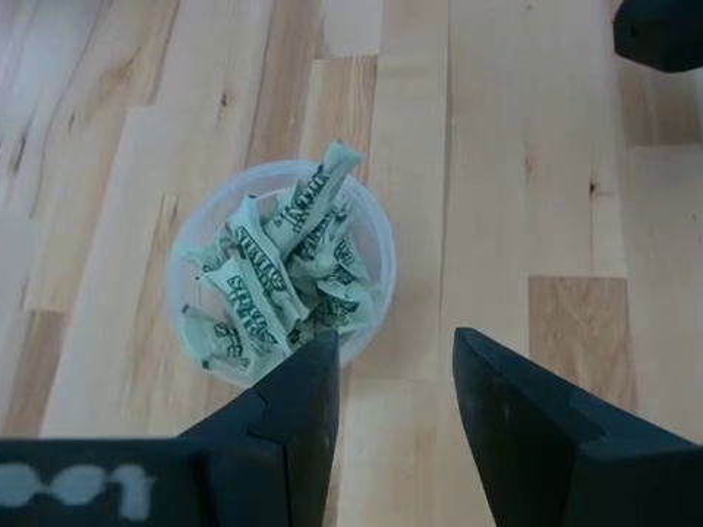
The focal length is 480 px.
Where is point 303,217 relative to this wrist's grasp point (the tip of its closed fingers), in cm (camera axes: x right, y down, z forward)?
(-3.1, -3.9, 8.9)

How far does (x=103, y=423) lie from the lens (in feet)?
0.853

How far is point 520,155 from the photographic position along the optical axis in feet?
0.861

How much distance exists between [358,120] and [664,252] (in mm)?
182

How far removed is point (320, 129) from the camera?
0.969 ft

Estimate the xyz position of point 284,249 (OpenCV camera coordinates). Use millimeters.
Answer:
(-28, -6, 202)

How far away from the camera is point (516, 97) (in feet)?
0.903

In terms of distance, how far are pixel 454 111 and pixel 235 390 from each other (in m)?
0.201

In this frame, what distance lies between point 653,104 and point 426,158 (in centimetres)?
12.7

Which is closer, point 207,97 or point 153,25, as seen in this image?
point 207,97

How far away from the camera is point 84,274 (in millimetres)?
295

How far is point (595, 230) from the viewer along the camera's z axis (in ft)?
0.789

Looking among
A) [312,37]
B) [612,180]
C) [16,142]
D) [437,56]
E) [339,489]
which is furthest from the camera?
[16,142]

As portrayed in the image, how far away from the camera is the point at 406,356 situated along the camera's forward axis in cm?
23.9

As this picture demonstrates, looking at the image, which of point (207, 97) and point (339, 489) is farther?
point (207, 97)

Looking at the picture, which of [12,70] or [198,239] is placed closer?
[198,239]

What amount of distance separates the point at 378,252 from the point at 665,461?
16.3 cm

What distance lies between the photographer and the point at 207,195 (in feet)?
0.971

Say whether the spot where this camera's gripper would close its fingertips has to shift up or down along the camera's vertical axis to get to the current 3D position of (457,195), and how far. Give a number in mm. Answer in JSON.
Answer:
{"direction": "up", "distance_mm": 58}

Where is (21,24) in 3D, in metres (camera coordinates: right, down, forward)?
(-0.271, -0.196, 0.390)

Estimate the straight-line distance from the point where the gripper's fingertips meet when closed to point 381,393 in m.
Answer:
0.134

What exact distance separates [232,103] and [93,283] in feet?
0.476

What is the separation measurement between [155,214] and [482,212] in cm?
19.9

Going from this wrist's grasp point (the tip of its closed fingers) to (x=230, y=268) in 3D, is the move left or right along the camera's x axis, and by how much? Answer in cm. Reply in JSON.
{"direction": "left", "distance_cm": 6.0}

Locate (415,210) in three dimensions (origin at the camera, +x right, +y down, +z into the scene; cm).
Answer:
(3.6, -3.0, 26.5)

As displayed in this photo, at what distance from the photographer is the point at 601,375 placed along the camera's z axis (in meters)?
0.218

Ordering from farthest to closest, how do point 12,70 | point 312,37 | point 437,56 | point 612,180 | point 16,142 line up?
point 12,70 → point 16,142 → point 312,37 → point 437,56 → point 612,180
